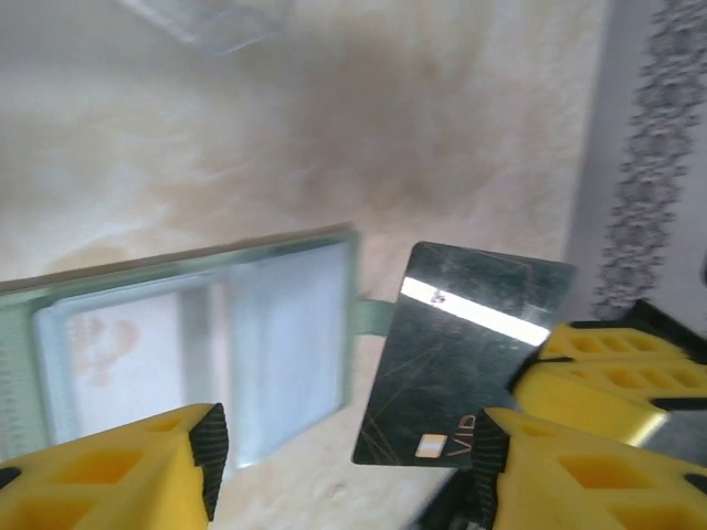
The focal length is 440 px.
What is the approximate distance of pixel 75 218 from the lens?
0.129m

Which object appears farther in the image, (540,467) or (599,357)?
(599,357)

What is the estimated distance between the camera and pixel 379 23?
8.28 inches

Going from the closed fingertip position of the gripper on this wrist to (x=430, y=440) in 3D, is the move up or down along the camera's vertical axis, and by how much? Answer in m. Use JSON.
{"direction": "down", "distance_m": 0.025}

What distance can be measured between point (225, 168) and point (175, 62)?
39mm

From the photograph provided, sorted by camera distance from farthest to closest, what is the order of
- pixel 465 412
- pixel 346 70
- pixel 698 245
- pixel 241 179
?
1. pixel 698 245
2. pixel 346 70
3. pixel 241 179
4. pixel 465 412

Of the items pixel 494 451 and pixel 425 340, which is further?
pixel 425 340

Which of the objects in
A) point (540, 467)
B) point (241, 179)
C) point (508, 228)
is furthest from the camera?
point (508, 228)

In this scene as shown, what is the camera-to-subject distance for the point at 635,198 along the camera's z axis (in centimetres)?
57.5

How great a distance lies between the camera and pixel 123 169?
5.36 inches

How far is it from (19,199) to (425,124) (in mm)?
210

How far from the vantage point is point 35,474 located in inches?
2.44

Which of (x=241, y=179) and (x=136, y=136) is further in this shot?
(x=241, y=179)

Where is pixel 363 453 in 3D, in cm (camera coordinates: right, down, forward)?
(0.6, 6.4, 15.0)

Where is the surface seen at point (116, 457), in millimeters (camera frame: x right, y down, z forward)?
(-38, 31, 71)

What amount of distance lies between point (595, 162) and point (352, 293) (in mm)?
523

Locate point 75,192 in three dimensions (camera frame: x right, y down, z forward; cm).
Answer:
(-8.0, -2.3, 12.8)

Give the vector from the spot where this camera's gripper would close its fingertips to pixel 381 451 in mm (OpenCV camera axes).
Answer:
(11, 29, 57)

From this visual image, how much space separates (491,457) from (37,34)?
149 mm

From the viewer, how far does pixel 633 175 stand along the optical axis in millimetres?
570

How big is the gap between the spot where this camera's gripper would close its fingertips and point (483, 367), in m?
0.065

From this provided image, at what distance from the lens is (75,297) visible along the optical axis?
0.131 m

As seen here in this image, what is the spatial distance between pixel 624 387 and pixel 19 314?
7.35 inches

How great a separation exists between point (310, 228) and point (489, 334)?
101 mm

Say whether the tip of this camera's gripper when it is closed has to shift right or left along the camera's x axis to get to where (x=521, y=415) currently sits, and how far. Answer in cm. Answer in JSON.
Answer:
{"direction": "right", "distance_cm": 3.4}

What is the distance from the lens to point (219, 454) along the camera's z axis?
90 mm

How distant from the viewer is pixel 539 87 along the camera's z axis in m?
0.386
